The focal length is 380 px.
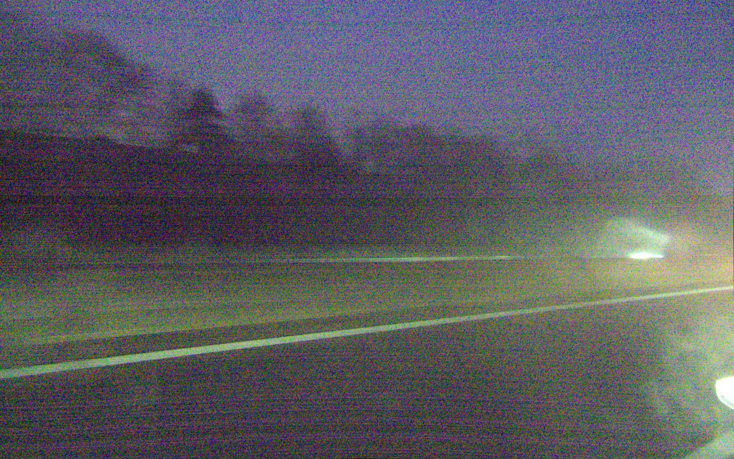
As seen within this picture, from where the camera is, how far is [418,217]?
42067 millimetres

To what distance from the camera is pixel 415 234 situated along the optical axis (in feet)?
132

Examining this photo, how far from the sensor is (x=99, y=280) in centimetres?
535

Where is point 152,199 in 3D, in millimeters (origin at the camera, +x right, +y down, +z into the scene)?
(-17045, -2457, 29544)

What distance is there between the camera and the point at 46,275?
5.07 meters

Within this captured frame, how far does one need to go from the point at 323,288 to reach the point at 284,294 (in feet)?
2.52

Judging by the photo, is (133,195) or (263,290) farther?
(133,195)

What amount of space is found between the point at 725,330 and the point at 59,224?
33333mm

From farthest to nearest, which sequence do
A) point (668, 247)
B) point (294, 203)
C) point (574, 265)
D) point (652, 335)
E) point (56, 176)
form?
point (294, 203) > point (56, 176) > point (668, 247) > point (574, 265) > point (652, 335)

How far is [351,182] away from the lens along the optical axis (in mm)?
48452

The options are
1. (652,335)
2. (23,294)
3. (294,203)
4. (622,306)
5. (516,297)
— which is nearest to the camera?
(23,294)

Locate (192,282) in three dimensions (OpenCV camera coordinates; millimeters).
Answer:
(-2794, 752, 5932)

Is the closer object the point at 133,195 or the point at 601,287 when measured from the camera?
the point at 601,287

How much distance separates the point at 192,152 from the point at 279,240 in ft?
50.9

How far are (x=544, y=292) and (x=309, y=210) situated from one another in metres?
28.2

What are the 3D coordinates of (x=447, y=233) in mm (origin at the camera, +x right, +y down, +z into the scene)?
(8895, 85, 42864)

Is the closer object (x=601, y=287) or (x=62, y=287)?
(x=62, y=287)

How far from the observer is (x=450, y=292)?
835 cm

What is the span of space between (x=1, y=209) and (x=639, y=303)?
33.3 metres

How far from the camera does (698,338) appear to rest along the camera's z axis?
5.61m

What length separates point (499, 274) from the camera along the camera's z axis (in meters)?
9.27

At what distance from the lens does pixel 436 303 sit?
25.9 ft

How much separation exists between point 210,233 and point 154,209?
167 inches
